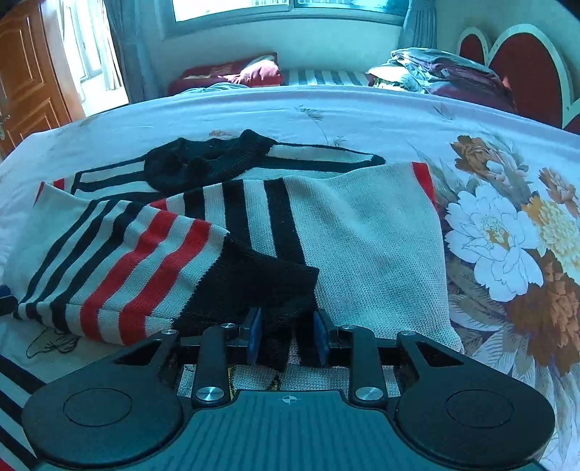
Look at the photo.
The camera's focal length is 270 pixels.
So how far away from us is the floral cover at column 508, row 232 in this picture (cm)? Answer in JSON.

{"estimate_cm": 21.0}

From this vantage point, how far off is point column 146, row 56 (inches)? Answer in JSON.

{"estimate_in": 52.5}

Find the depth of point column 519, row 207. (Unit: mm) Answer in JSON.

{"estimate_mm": 229}

